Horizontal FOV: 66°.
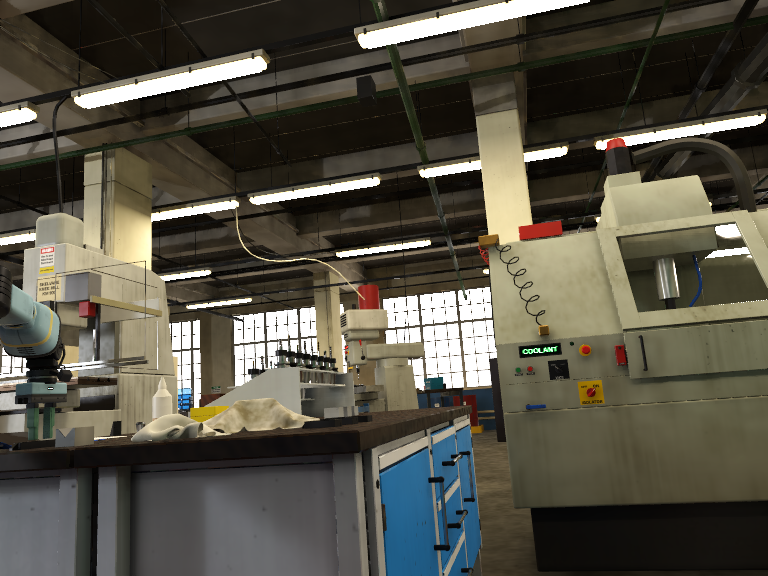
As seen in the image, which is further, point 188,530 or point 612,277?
point 612,277

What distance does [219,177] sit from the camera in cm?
854.6

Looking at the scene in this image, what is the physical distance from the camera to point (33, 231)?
758.0cm

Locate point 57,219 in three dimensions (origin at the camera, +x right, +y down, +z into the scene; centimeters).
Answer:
(-251.7, -52.8, 452.5)

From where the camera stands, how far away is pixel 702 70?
7.24 m

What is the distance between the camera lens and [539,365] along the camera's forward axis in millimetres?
3008

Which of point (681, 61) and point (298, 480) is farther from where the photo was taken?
point (681, 61)

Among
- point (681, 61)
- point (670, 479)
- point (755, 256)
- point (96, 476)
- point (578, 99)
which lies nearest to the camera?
point (96, 476)

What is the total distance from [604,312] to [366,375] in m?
13.31

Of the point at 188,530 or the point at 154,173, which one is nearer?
the point at 188,530

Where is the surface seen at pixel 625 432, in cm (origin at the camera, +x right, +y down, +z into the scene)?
(117.6, 70.4, 285.8)

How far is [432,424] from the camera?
1.81 meters

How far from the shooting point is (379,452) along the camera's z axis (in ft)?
3.99

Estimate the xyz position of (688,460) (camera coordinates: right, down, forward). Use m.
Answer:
(1.438, 0.815, 2.773)

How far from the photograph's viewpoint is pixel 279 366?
223.6cm

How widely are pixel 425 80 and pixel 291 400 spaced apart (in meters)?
4.90

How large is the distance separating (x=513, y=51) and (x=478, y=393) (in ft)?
36.40

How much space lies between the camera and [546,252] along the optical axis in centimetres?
342.3

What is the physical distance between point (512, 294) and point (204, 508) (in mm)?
2380

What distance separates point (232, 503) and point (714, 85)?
848.6cm

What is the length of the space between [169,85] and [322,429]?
12.827ft

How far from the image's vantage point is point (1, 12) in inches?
187.60

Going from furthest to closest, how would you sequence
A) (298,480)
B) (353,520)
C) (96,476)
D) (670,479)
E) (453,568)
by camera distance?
(670,479) > (453,568) > (96,476) > (298,480) > (353,520)
